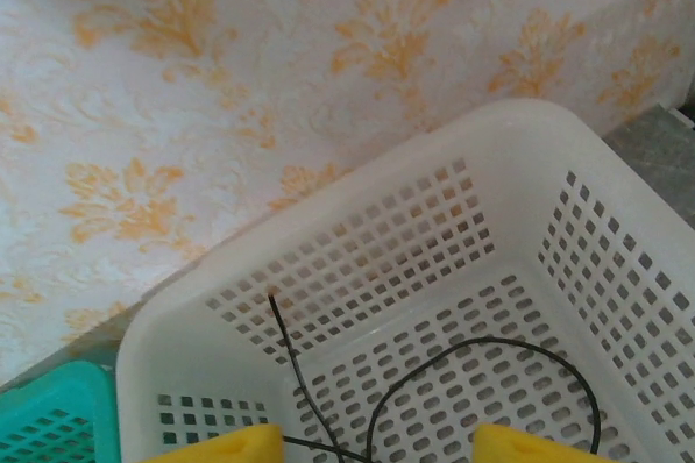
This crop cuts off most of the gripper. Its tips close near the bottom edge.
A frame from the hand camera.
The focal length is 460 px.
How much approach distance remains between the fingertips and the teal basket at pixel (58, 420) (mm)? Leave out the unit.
133
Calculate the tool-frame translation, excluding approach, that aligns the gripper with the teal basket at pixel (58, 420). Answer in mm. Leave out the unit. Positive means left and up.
188, -121
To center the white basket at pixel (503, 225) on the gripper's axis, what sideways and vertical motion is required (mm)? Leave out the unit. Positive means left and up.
-76, -21
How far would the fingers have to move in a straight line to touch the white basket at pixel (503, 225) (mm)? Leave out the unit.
208
